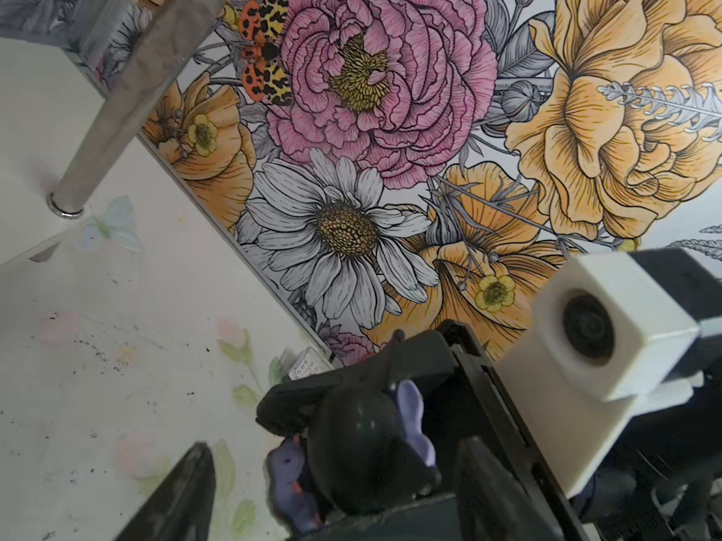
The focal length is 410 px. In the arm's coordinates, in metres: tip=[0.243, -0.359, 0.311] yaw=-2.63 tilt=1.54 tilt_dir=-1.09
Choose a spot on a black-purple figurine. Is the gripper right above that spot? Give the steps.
Black-purple figurine: pixel (356, 453)
Where the gripper would land: below the picture
Gap right in the picture ≈ 0.020 m
Gap up in the picture ≈ 0.019 m
Picture right, in the arm's axes = (cos(yaw), sin(yaw)) = (cos(-2.63), sin(-2.63)) = (-0.872, -0.490)
Picture up, in the arm's axes = (-sin(yaw), cos(yaw)) = (0.490, -0.872)
Move = gap right * picture right + gap up * picture up = 0.020 * (-0.872, -0.490) + 0.019 * (0.490, -0.872) = (-0.008, -0.026) m
Goal = tip + move = (0.243, -0.359) + (-0.008, -0.026) = (0.235, -0.385) m
Length of the move = sqrt((-0.008)^2 + (-0.026)^2) = 0.027 m
Lined up (within 0.02 m)? 0.027 >= 0.02, so no
